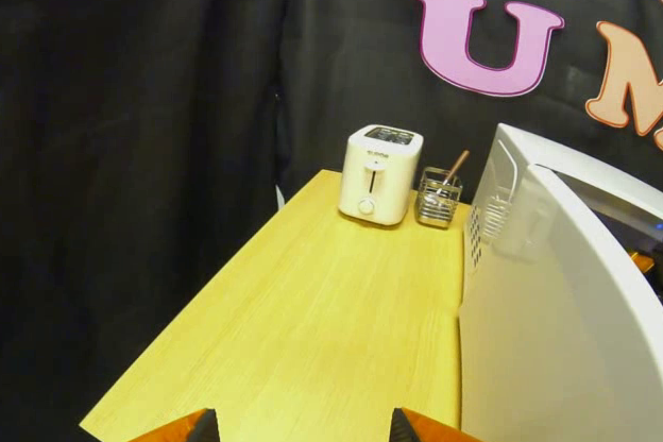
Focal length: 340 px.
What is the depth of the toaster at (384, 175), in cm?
58.7
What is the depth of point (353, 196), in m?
0.587
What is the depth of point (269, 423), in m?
0.287
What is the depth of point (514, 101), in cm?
54.9
